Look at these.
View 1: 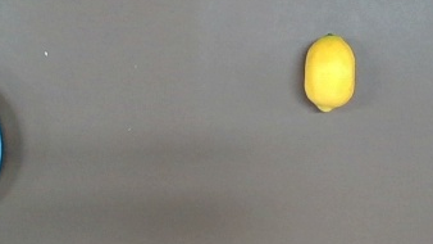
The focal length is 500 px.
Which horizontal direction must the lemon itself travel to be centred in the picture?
left
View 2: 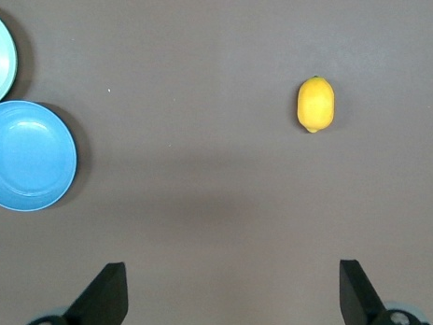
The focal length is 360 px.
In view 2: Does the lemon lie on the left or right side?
right
